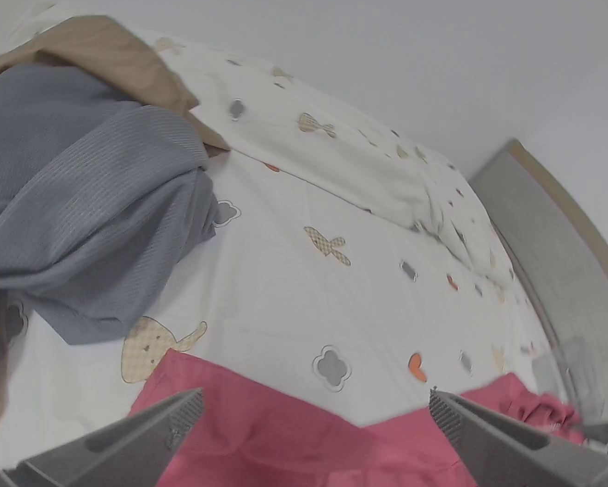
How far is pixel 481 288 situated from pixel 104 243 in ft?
2.399

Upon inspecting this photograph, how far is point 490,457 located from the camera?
0.129ft

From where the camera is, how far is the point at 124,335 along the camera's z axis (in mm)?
155

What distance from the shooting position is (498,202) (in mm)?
1009

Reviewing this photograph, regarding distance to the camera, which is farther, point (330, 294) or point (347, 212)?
point (347, 212)

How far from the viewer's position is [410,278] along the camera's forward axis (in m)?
0.403

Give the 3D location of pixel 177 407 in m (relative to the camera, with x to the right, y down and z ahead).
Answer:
(-0.045, 0.055, 0.066)

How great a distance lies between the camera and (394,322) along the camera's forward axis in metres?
0.315

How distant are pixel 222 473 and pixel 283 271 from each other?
21.0 centimetres

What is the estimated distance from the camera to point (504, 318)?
506mm

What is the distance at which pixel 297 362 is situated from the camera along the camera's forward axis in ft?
0.720

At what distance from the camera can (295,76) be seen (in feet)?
2.405

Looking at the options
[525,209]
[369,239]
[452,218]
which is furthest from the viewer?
[525,209]

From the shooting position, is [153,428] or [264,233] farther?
[264,233]

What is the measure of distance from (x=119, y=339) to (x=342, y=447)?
21.9 cm

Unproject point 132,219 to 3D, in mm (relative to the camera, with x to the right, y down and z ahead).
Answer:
(-117, -20, 146)

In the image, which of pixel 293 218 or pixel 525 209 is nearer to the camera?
pixel 293 218

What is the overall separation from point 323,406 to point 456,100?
1.162 metres

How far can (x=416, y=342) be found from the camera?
310 millimetres

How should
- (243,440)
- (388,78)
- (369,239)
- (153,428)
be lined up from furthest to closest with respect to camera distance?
(388,78), (369,239), (243,440), (153,428)

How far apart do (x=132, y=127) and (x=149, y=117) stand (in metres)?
0.021

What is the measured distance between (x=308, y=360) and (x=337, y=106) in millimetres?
771

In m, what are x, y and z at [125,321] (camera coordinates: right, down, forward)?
(-0.140, 0.057, 0.155)
